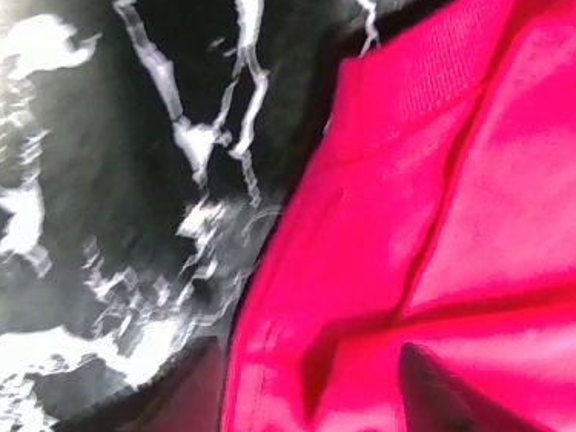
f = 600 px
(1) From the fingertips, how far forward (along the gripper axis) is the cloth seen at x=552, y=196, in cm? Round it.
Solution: Roughly 2 cm.
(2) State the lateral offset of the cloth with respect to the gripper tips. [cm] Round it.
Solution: 6 cm to the right.
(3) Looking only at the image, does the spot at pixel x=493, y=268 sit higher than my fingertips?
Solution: Yes.
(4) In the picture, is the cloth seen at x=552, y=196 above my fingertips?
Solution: Yes.
